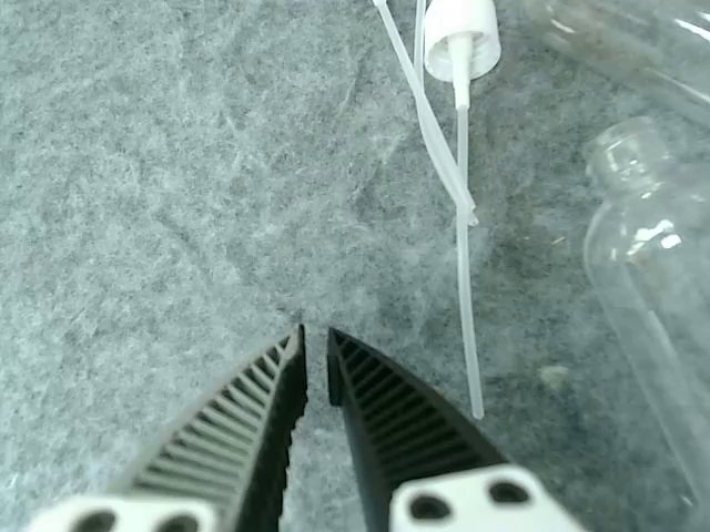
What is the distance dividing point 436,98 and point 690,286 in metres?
0.086

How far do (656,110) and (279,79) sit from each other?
0.366 feet

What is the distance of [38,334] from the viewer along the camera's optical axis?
166mm

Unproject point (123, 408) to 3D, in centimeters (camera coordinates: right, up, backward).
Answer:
(-7.2, -4.3, -15.6)

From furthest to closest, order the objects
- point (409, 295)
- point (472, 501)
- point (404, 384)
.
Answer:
point (409, 295) > point (404, 384) > point (472, 501)

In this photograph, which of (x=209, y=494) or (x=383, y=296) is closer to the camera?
(x=209, y=494)

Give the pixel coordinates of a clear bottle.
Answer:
(655, 255)

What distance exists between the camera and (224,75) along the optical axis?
0.548 feet

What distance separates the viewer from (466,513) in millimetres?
70

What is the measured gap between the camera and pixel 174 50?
0.173 meters

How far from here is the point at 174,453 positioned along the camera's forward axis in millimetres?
88

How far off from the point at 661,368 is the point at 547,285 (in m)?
0.034

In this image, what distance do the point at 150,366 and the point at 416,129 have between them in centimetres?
11.0

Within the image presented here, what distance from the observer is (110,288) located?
0.163m

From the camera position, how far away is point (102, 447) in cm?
15.6

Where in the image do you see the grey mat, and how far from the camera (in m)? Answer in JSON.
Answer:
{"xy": [168, 166], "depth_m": 0.166}

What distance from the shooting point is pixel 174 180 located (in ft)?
0.541

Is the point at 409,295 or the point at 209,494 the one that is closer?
the point at 209,494

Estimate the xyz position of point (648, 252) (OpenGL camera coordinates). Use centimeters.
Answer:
(7.7, 0.5, -13.2)
